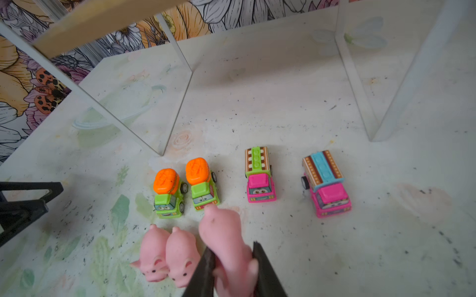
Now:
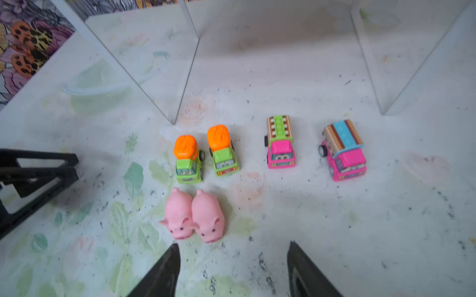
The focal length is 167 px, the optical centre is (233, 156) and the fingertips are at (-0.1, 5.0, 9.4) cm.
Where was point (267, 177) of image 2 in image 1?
[247, 212]
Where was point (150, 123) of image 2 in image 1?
[142, 154]
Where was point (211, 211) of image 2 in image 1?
[183, 253]
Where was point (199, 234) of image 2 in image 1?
[171, 278]
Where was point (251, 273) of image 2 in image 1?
out of view
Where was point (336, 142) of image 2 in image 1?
[313, 176]
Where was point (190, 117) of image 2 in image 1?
[178, 148]
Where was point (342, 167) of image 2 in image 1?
[322, 203]
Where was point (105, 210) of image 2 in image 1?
[90, 245]
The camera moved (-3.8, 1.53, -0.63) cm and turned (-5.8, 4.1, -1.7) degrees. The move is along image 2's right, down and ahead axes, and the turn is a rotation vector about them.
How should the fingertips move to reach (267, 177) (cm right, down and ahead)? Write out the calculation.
Same point in image 1: (247, 212)
Lens distortion: small
Without the rotation = (247, 212) rotated by (5.8, -4.1, 1.7) degrees = (233, 194)
Disparity in x = 233 - 267 = -34 px
Pixels from centre = 233 - 233 = 0 px
Depth = (focal length * move right - pixels from centre * move ahead) / disparity = (167 * (-3.8) - 0 * (-0.63)) / (-34) = (-634.6 - 0) / (-34) = -634.6 / (-34) = 18.7 cm
Right of the camera ~ 3.8 cm
Down from the camera ~ 2.2 cm
Offset = (right, down, depth) - fingertips = (3.8, 2.2, 18.7) - (-0.1, 5.0, 9.4) = (3.9, -2.8, 9.3) cm
If I closed now, would that point be between the fingertips? no
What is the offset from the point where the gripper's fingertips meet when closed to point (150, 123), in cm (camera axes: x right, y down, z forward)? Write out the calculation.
Same point in image 1: (142, 154)
Lens distortion: small
Without the rotation = (142, 154) rotated by (5.8, -4.1, 1.7) degrees = (125, 134)
Disparity in x = 125 - 150 = -25 px
Pixels from centre = 125 - 233 = -108 px
Depth = (focal length * move right - pixels from centre * move ahead) / disparity = (167 * (-3.8) - (-108) * (-0.63)) / (-25) = (-634.6 - 68.04) / (-25) = -702.64 / (-25) = 28.1 cm
Right of the camera ~ -13.9 cm
Down from the camera ~ -5.3 cm
Offset = (right, down, depth) - fingertips = (-13.9, -5.3, 28.1) - (-0.1, 5.0, 9.4) = (-13.8, -10.3, 18.7) cm
If I closed now, would that point be between the fingertips? no
